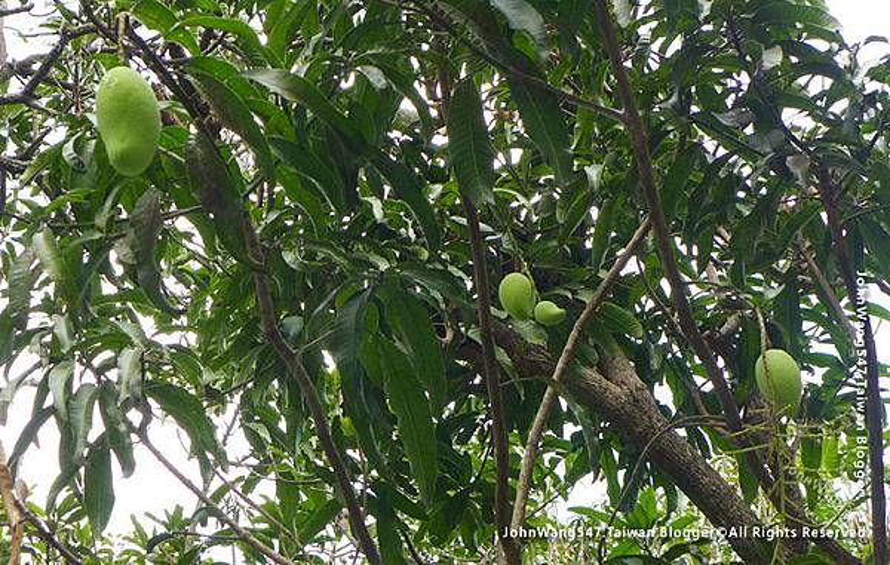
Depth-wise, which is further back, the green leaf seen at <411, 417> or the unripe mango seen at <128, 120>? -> the green leaf
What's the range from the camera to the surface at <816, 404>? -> 261.3 centimeters
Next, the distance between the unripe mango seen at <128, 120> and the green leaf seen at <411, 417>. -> 60.4 centimeters
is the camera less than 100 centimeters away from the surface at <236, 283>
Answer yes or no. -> no
